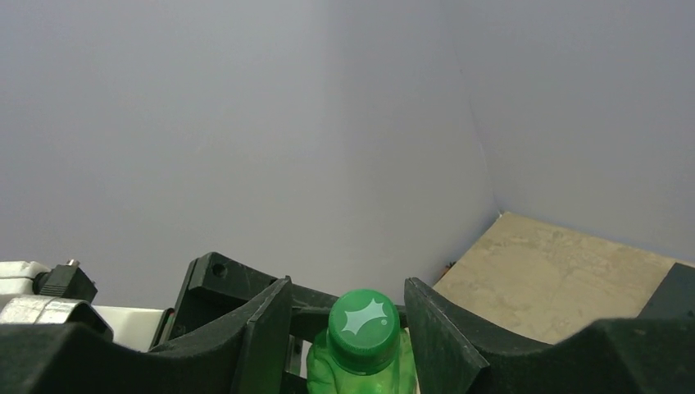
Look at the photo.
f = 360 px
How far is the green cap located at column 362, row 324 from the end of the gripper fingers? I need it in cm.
1.5 centimeters

